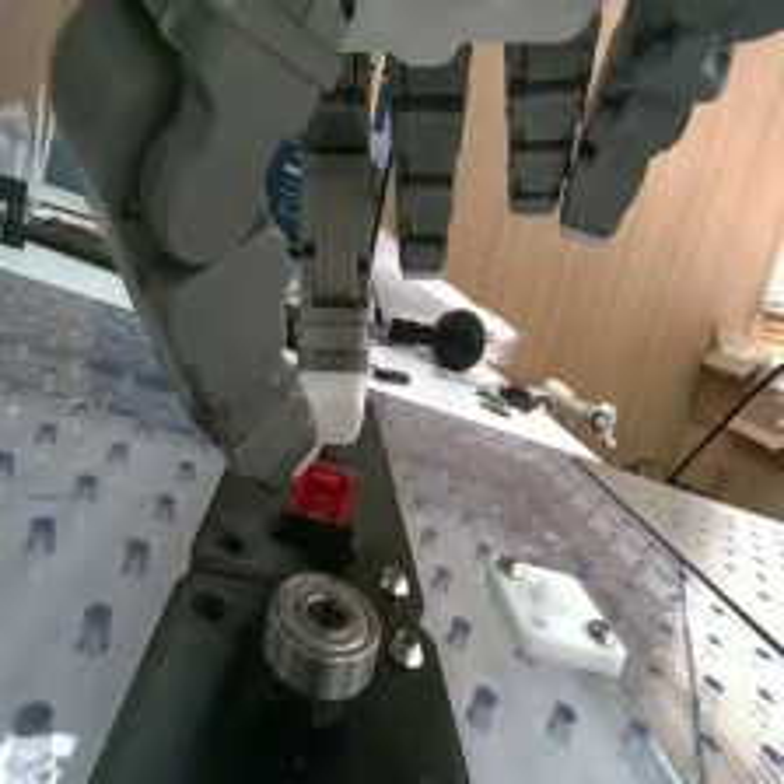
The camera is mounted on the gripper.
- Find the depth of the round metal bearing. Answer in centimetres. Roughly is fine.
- Maybe 9 cm.
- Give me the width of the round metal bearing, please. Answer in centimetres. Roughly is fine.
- The round metal bearing: about 2 cm.
